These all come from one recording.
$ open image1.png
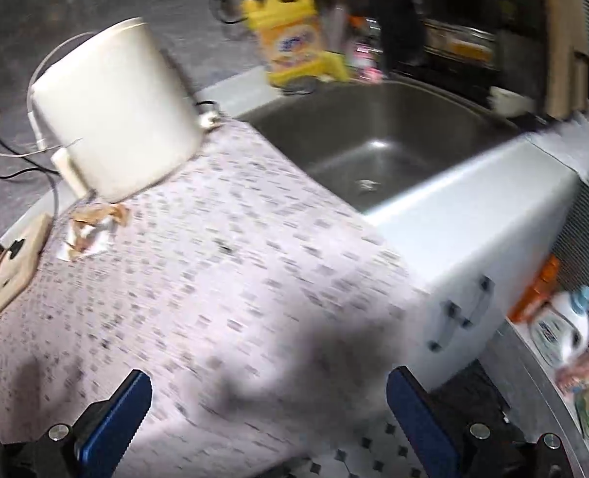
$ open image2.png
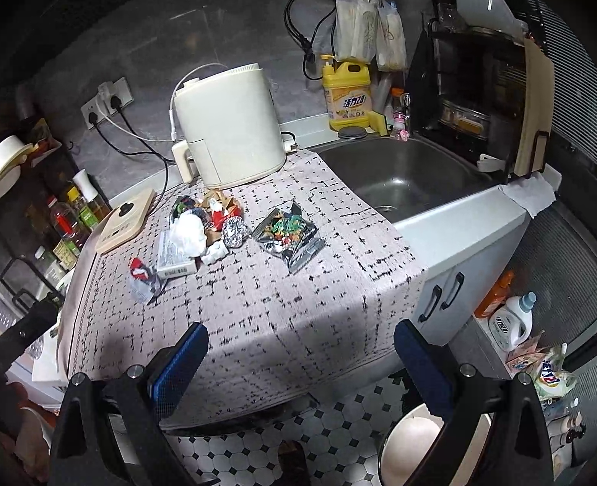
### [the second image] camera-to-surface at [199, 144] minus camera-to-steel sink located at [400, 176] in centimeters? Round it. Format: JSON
{"value_cm": -21}

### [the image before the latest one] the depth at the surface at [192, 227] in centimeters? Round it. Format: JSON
{"value_cm": 32}

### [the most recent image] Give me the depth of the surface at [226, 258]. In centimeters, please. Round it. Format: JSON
{"value_cm": 35}

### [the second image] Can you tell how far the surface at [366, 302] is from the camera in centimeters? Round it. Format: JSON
{"value_cm": 26}

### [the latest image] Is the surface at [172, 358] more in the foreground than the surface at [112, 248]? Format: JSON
{"value": true}

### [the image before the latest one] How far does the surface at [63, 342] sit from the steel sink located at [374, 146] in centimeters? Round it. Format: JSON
{"value_cm": 63}

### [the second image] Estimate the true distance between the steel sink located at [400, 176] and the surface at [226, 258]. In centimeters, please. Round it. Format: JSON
{"value_cm": 55}

